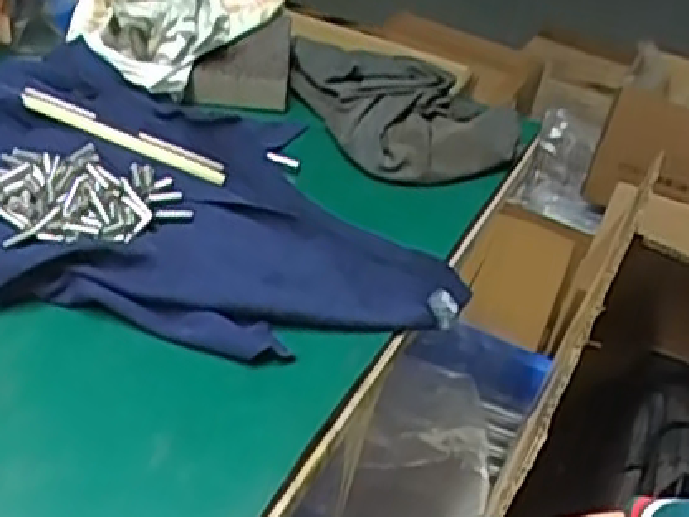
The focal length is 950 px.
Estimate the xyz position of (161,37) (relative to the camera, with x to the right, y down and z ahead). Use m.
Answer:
(-0.121, -0.147, 0.619)

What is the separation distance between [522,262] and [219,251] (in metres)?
0.779

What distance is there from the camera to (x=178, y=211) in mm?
522

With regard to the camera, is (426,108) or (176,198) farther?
(426,108)

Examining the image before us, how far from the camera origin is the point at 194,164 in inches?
22.00

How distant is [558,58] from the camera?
91.47 inches

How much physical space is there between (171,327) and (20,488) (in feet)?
0.366

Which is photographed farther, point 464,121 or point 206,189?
point 464,121

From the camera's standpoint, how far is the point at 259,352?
45.5 centimetres

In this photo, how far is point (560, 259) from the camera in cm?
120.1

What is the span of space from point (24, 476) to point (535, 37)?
7.163 feet

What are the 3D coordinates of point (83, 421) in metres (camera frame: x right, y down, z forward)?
(-0.115, 0.072, 0.412)

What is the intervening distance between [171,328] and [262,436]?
0.075 m

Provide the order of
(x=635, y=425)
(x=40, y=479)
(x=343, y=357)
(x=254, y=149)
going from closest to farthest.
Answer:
(x=40, y=479), (x=343, y=357), (x=254, y=149), (x=635, y=425)

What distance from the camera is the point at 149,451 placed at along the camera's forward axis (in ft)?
1.335

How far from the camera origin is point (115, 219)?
0.504m

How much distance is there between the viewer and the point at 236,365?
0.452 m

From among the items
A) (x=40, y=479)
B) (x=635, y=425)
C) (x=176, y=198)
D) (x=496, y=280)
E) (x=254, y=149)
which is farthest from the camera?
(x=496, y=280)

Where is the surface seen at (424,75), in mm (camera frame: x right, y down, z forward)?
(54, -125, 653)

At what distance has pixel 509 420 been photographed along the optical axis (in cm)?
79.3

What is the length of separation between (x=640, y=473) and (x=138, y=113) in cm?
45.1

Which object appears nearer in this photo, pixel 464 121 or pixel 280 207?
pixel 280 207

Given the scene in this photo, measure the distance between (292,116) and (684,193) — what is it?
0.882 m
